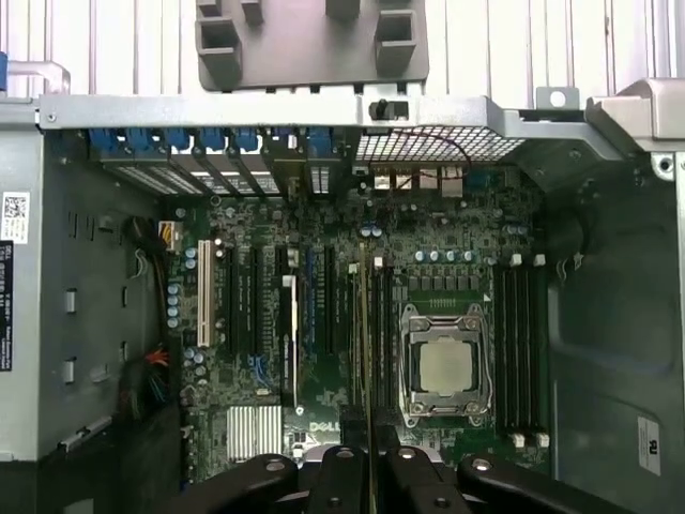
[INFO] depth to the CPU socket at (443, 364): 35.1 centimetres
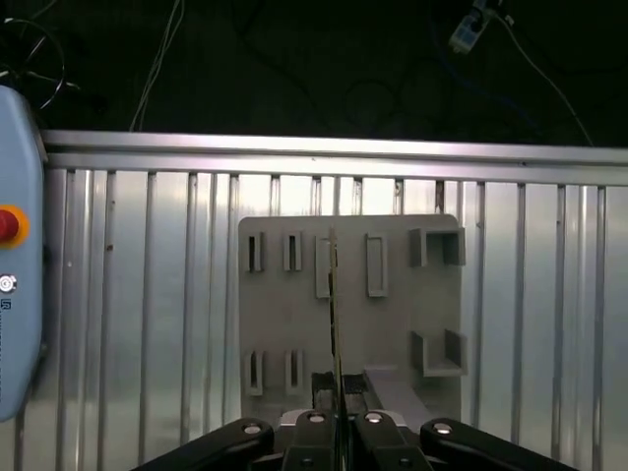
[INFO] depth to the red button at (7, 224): 31.7 centimetres
